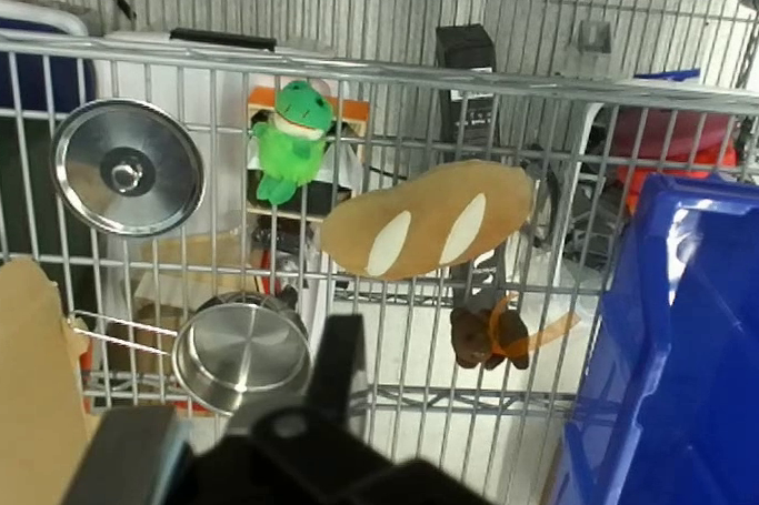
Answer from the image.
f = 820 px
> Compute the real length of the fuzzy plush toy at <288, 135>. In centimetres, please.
~7.9 cm
